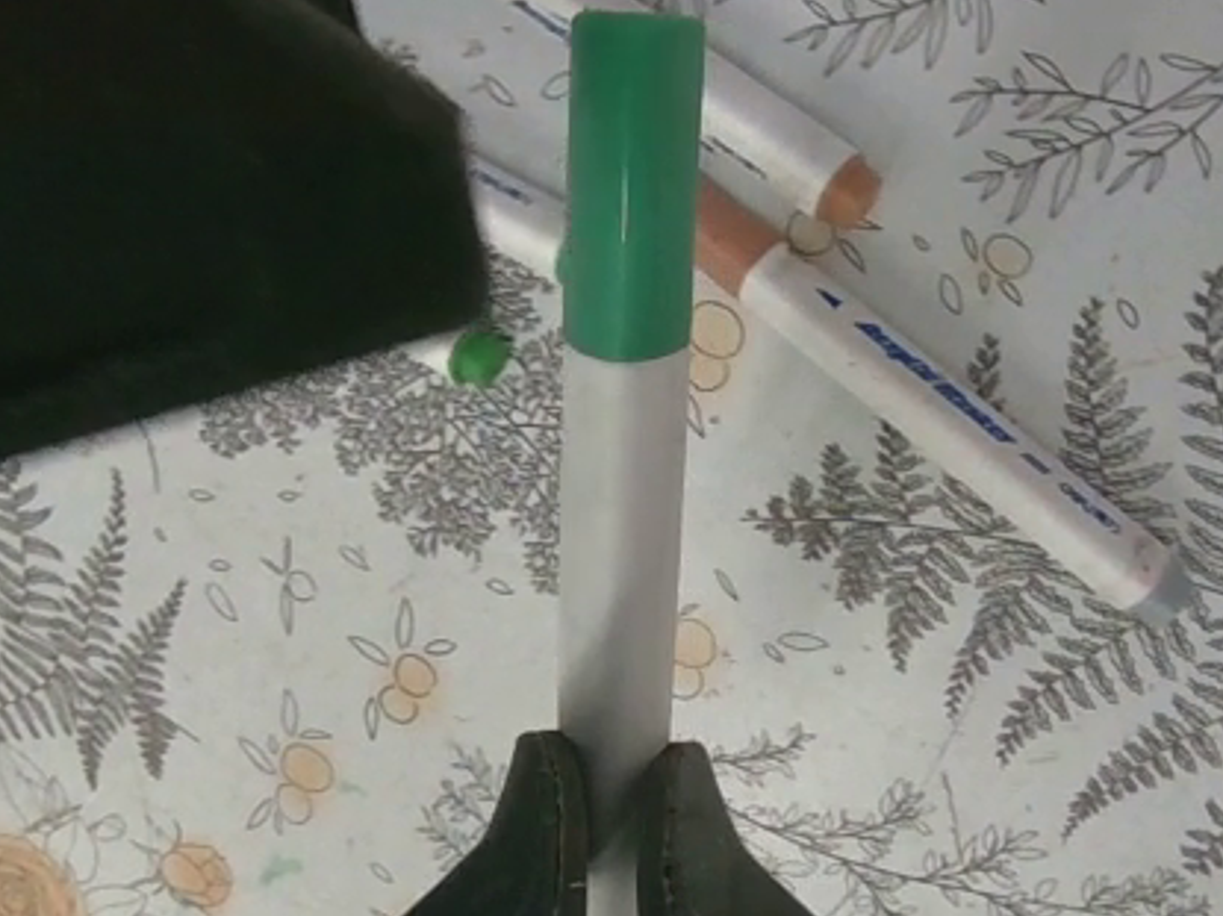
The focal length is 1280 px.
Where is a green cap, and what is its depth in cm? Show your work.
Location: (632, 54)
Opposite edges: (623, 361), (638, 14)
Span in the image = sqrt((638 - 623)^2 + (361 - 14)^2) = 347 px
True span: about 3.0 cm
Distance = focal length * true span / span in the image = 1280 * 3.0 / 347 = 11.1 cm
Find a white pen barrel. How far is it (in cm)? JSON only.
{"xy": [761, 134], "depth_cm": 21.4}
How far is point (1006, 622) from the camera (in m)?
0.230
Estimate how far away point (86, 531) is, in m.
0.287
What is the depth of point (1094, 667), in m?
0.228
